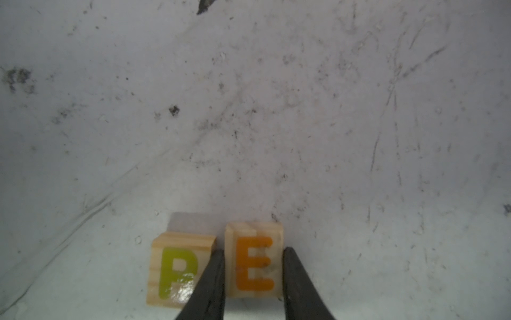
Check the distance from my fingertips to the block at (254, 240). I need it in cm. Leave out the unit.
1.4
